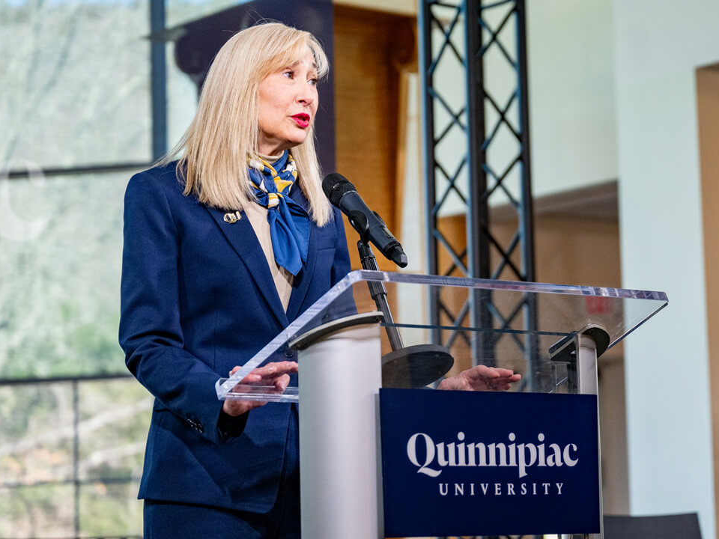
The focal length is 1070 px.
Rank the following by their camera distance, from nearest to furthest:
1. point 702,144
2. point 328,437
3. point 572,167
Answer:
point 328,437 → point 702,144 → point 572,167

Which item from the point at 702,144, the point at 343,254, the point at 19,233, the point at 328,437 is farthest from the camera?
the point at 702,144

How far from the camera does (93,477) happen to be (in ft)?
11.3

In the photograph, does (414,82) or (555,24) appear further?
(555,24)

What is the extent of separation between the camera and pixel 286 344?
4.29 ft

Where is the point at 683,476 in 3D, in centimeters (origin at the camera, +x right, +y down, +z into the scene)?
(183, 117, 603)

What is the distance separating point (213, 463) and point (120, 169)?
224 cm

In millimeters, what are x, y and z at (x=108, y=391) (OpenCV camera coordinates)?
(-830, 402, 3516)

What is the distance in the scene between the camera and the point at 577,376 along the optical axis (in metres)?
1.42

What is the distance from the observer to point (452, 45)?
5691 mm

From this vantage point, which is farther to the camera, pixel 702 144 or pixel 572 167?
pixel 572 167

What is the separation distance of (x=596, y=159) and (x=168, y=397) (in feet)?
23.6

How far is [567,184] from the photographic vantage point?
8.49 m

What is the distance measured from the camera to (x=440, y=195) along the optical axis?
905 centimetres

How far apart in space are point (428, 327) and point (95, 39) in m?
2.57

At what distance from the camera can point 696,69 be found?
603 centimetres

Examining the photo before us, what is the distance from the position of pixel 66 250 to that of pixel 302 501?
234cm

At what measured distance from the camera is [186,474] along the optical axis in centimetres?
155

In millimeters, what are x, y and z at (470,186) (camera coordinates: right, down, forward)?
(546, -406, 5238)

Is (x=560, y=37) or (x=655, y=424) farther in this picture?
(x=560, y=37)

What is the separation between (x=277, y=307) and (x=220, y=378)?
23 centimetres

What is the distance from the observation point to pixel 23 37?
132 inches

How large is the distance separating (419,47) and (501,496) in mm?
4283
